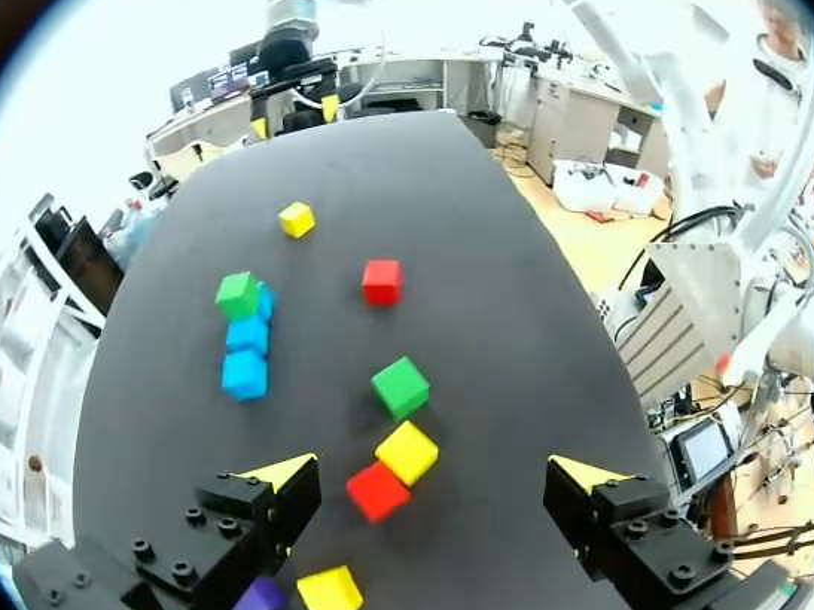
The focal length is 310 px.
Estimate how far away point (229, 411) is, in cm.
23.8
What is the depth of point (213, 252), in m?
0.352
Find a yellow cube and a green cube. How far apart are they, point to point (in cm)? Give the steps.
Yellow cube: at (405, 451), depth ≈ 19.8 cm
Green cube: at (402, 384), depth ≈ 22.3 cm
Difference across the image ≈ 4.2 cm
Depth difference = 22.3 − 19.8 = 2.5 cm
Total distance = √(difference across the image² + depth difference²) = √(4.2² + 2.5²) = 4.9 cm
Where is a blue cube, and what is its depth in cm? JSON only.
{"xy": [246, 369], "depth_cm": 22.7}
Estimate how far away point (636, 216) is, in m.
1.720
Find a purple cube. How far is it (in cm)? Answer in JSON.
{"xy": [262, 588], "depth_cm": 14.6}
